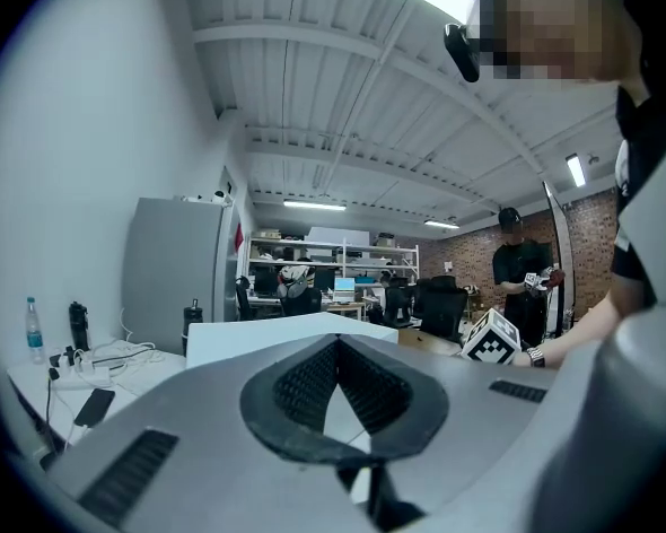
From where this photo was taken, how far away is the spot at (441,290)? 1.61 metres.
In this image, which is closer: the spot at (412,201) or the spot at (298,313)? The spot at (298,313).
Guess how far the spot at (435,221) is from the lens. 3.68 metres.
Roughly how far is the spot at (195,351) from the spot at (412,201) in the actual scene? 4.20 metres.
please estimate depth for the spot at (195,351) 0.24 metres.
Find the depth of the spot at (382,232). 4.26 metres.
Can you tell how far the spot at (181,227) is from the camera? 0.66 metres.
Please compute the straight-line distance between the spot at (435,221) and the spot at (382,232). 1.35 metres.
